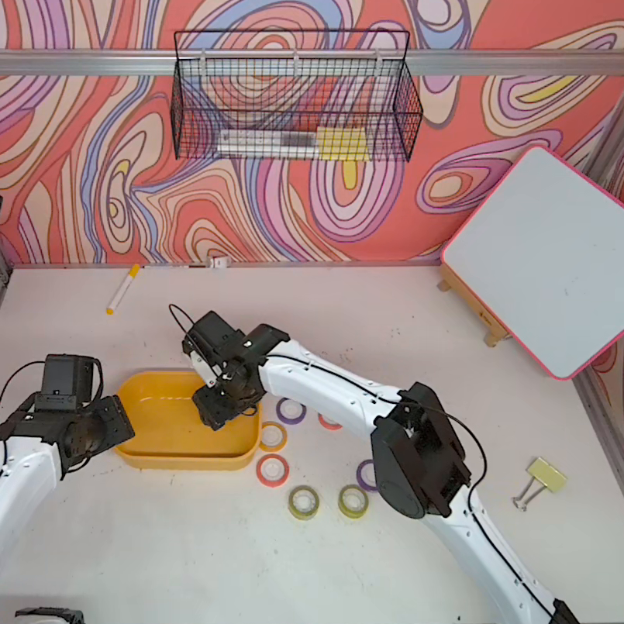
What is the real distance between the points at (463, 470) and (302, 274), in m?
0.681
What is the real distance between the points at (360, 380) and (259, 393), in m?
0.145
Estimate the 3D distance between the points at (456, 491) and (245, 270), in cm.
71.0
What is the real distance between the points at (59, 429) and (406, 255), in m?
0.891
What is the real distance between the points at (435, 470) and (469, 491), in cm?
5.7
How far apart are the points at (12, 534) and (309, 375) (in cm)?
35.4
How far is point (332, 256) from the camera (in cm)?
125.9
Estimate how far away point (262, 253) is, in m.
1.249
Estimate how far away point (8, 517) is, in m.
0.499
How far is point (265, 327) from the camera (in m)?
0.762
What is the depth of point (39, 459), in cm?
56.4
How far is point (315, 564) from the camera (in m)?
0.840
